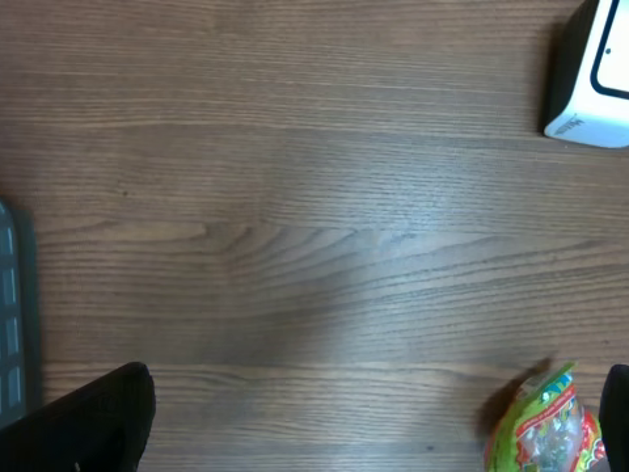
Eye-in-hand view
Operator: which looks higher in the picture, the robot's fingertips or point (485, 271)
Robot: Point (485, 271) is higher in the picture.
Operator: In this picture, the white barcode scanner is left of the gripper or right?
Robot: Right, no doubt.
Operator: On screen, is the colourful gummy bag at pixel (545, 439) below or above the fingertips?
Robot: The colourful gummy bag at pixel (545, 439) appears below the fingertips in the camera image.
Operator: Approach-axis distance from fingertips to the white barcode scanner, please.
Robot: Roughly 0.303 m.
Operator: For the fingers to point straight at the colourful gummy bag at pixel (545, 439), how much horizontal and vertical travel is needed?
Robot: Needs 0.145 m to the right and 0.235 m down to point at the colourful gummy bag.
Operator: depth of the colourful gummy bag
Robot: 0.352 m.
